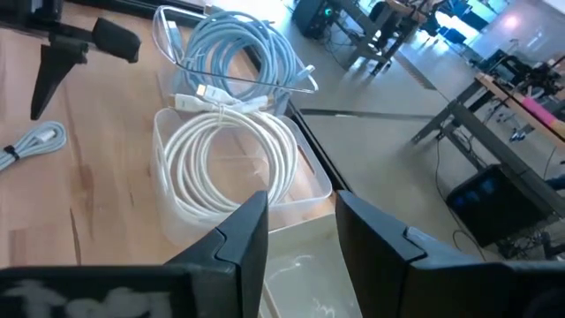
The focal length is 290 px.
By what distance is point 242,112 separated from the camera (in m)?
0.346

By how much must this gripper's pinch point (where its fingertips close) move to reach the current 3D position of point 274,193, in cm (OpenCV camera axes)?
(-1.8, 2.1, 21.7)

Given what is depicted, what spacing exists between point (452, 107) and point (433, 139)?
60.1cm

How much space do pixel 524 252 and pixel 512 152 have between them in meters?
0.902

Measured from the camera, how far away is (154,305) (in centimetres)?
3.6

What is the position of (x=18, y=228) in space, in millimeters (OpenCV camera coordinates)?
(-229, 62, 248)

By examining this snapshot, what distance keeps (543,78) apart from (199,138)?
3.347 meters

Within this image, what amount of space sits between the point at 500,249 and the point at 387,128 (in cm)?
138.6

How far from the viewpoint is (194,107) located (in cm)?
33.5

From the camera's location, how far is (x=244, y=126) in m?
0.338

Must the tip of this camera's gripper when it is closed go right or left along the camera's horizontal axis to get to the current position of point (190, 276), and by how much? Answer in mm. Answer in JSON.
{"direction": "left", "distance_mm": 22}

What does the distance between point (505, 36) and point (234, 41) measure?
5.693 m

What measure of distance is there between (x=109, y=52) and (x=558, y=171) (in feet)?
10.893

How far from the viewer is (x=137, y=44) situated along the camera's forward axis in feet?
0.904

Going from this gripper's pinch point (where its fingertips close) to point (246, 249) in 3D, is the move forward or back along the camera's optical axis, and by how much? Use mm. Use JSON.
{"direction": "back", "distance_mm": 43}

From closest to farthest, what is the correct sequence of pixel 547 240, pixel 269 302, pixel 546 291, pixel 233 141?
pixel 546 291 < pixel 269 302 < pixel 233 141 < pixel 547 240

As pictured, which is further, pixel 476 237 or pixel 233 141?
pixel 476 237

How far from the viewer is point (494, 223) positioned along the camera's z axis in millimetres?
2190

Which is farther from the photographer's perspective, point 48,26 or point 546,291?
point 48,26

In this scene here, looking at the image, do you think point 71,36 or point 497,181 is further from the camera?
point 497,181

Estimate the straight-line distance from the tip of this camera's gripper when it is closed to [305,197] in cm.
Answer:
33.6

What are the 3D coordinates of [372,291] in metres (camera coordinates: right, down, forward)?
(0.026, 0.038, 0.082)

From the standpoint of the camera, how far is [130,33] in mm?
272

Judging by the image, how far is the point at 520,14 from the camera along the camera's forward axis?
4326mm

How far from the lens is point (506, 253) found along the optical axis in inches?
91.79

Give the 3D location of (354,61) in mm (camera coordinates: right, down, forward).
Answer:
(862, -1133, 3375)

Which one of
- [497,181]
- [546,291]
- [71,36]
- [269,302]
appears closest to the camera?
[546,291]
